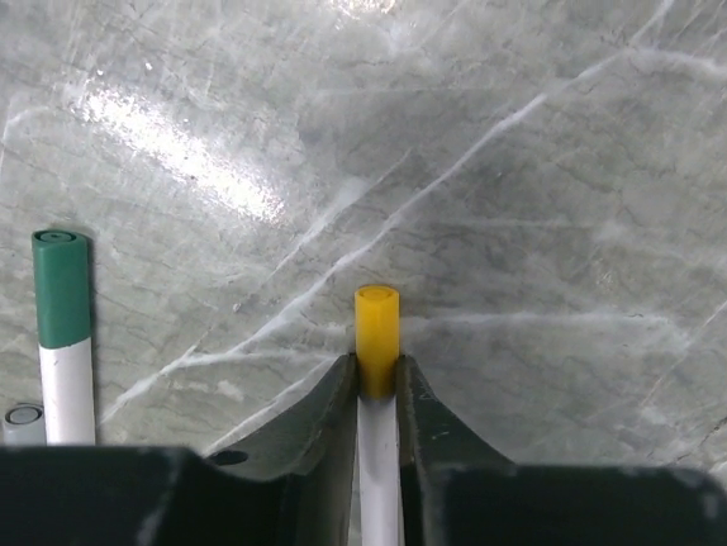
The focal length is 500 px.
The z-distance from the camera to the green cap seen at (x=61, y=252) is 125 millimeters.
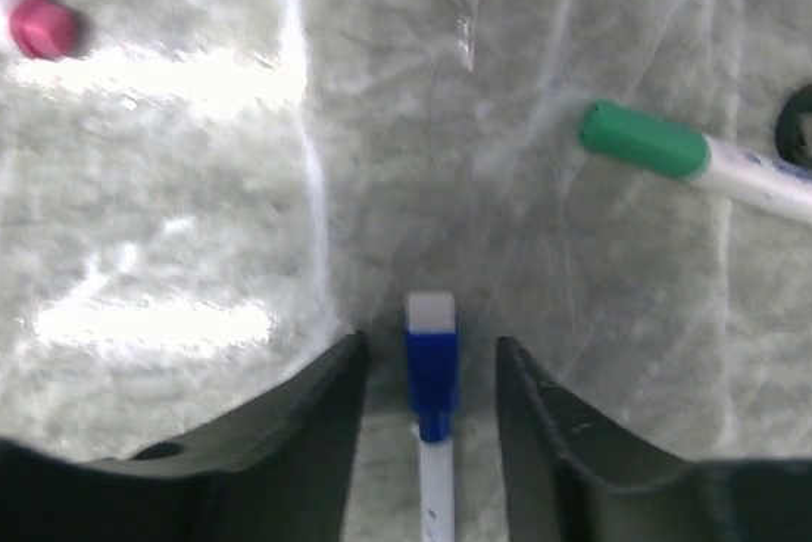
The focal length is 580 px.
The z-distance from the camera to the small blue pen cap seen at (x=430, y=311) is 145 millimeters.
